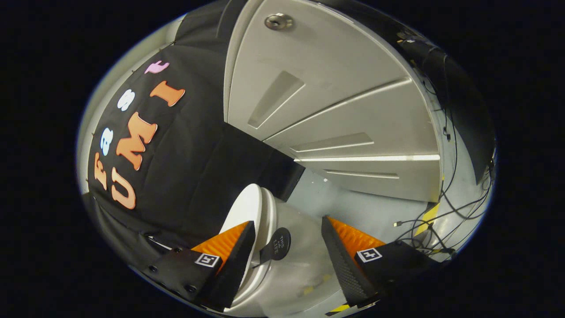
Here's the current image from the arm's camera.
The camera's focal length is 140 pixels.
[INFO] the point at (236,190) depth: 1.03 m
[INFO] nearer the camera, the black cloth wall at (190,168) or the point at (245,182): the black cloth wall at (190,168)
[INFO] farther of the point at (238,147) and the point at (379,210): the point at (238,147)
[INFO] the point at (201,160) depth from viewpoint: 0.86 m
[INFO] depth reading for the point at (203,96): 0.75 m
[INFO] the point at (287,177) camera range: 1.23 m
